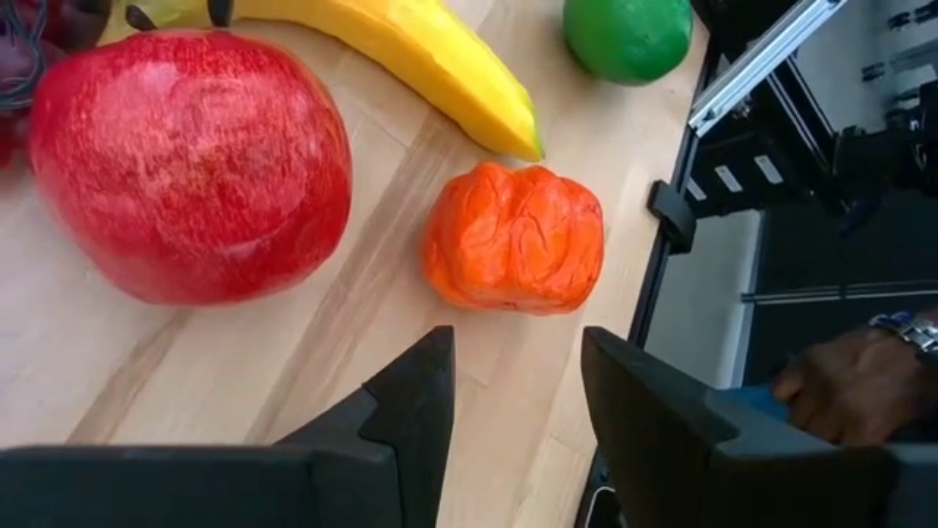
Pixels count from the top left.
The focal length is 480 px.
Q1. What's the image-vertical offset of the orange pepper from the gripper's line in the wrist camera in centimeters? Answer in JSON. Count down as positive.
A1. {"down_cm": -0.7}

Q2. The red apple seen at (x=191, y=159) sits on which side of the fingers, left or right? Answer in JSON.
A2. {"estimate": "left"}

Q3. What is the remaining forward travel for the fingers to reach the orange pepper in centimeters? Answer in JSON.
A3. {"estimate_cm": 7.0}

